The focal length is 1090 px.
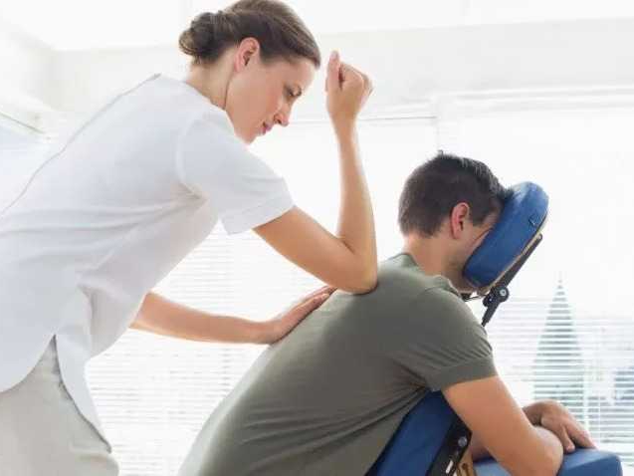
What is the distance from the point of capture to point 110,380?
481 centimetres

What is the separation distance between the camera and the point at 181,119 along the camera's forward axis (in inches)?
59.2

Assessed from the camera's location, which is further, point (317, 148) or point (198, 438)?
point (317, 148)

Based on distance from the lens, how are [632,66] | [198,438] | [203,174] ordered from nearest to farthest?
[203,174] → [198,438] → [632,66]

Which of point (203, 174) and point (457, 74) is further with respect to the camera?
point (457, 74)

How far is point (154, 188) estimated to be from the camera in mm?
1491

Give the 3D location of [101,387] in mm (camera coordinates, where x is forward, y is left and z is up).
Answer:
(4821, 947, -657)

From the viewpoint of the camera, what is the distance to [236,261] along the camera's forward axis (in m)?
4.71

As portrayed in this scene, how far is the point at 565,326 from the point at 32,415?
130 inches

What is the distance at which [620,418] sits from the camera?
4346 millimetres

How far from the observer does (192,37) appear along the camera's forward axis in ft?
5.59

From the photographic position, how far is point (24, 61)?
4.39 m

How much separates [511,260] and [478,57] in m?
2.61

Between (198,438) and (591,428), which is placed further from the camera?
(591,428)

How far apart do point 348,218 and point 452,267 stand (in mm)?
337

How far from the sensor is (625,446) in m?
4.31

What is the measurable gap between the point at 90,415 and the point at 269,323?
52 centimetres

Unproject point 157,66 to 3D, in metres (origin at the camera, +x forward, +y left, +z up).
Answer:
(4.59, 0.67, 0.72)

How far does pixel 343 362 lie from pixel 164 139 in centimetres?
47

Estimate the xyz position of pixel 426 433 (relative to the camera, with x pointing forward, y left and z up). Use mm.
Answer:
(1698, -171, -305)

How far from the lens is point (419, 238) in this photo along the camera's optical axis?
1.96 meters

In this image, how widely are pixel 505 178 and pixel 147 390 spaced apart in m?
1.79

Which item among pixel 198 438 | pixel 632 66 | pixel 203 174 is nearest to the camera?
pixel 203 174
